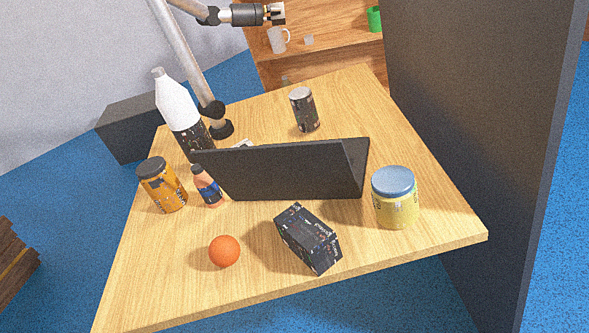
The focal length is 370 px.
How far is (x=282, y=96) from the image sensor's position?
131.8cm

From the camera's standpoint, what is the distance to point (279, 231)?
0.764 meters

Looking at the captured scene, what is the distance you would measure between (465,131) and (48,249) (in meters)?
2.309

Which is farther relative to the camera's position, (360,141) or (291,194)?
(360,141)

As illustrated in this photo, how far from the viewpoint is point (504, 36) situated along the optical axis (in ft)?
1.938

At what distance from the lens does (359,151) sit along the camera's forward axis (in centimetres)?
94.7

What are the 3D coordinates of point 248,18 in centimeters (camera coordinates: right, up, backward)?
(-14.6, 47.5, -120.1)

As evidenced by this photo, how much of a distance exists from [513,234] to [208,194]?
685 millimetres

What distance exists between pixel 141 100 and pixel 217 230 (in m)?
2.058

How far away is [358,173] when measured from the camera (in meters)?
0.884

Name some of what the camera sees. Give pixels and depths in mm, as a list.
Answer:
- jar (162, 184): 921 mm
- bottle (207, 187): 906 mm
- block (278, 16): 1221 mm

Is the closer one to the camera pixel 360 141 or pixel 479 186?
pixel 479 186

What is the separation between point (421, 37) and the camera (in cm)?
94.7

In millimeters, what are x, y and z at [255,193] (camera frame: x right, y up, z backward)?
(-93, -65, -891)

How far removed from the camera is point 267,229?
2.760ft

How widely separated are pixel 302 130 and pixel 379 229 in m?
0.438

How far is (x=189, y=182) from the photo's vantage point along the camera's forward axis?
1067mm

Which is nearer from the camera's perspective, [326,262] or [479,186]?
[326,262]
